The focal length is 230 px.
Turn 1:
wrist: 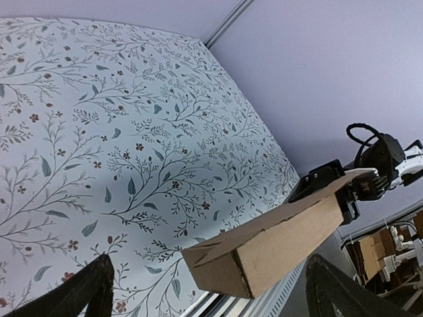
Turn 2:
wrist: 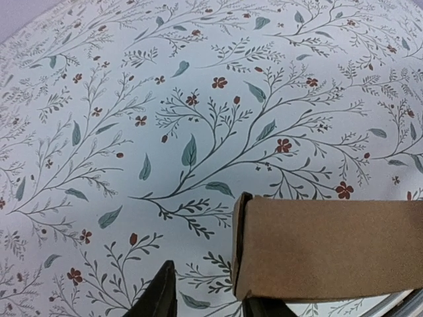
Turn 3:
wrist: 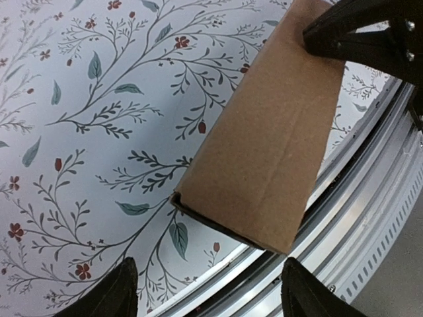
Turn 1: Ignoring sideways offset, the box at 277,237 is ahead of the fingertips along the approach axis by 0.07 m.
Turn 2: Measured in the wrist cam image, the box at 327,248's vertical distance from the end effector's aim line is 0.02 m up.
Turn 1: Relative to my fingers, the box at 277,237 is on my right.
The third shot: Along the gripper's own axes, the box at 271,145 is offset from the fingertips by 0.03 m to the right, 0.05 m up and 0.03 m forward.
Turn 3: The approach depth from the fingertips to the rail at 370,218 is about 0.10 m.
